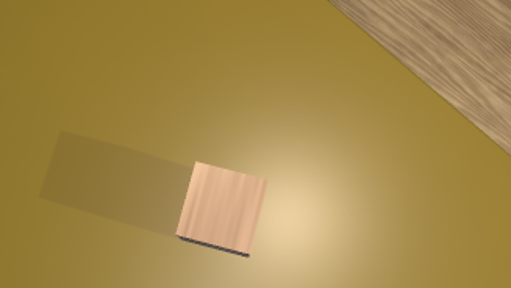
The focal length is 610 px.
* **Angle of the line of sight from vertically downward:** 13°
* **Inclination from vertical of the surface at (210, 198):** 90°
